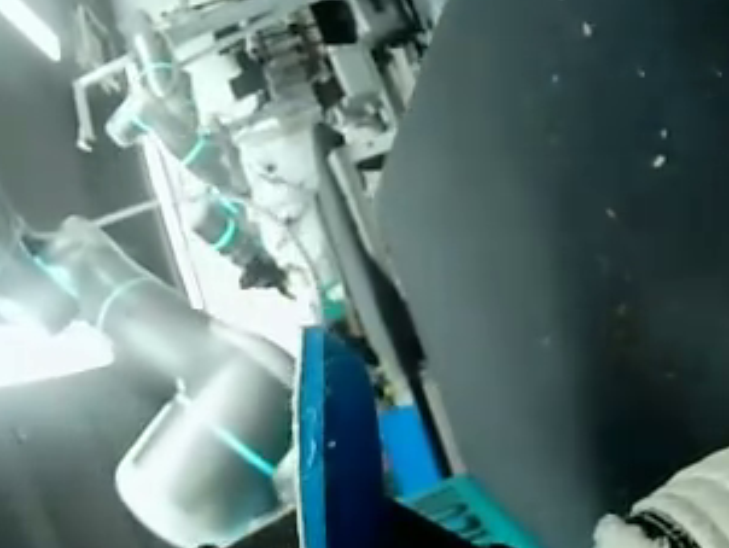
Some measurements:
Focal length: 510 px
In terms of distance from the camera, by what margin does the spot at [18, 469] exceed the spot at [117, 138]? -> 118 centimetres
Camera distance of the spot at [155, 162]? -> 490 centimetres
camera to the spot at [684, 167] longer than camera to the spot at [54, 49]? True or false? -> False
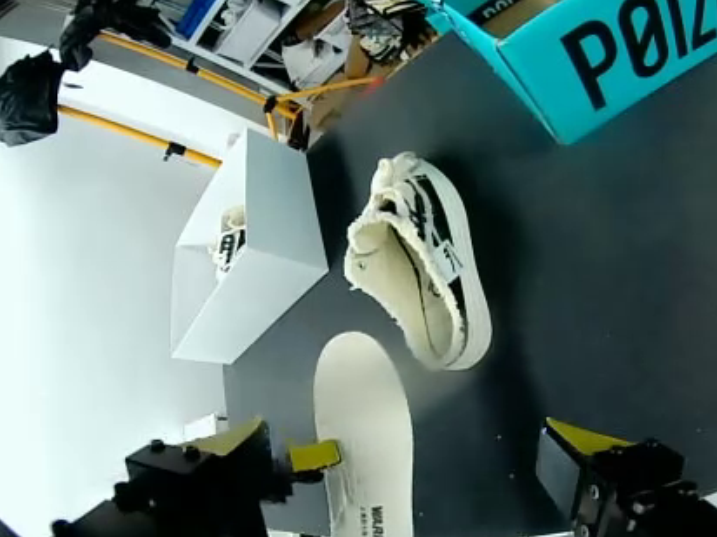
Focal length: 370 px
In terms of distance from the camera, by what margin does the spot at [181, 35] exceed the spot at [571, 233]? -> 148 centimetres
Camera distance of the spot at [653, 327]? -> 22 centimetres
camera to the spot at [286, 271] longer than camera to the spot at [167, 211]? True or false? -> False
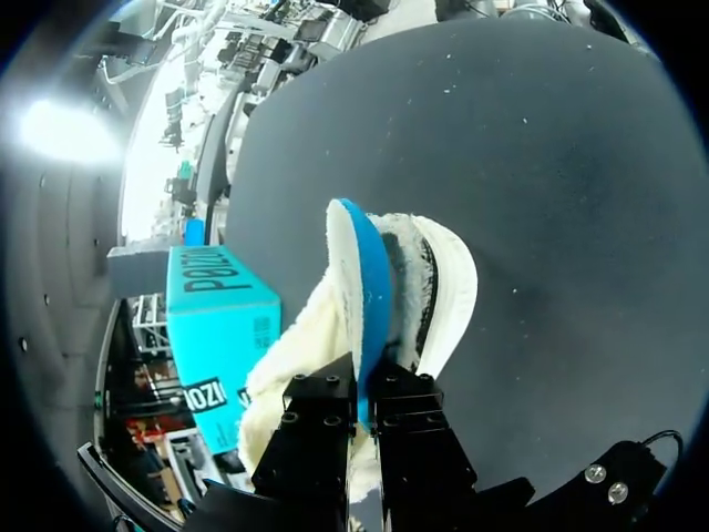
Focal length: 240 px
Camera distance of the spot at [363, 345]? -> 10 centimetres
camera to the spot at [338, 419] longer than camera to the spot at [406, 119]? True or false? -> False
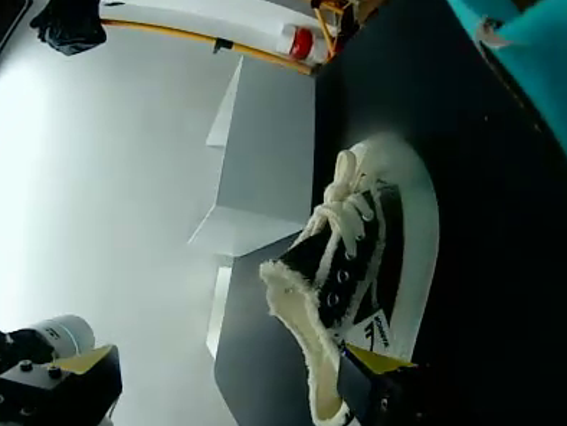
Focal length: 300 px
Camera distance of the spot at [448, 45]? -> 23 centimetres
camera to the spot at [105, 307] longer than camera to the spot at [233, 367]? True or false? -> True
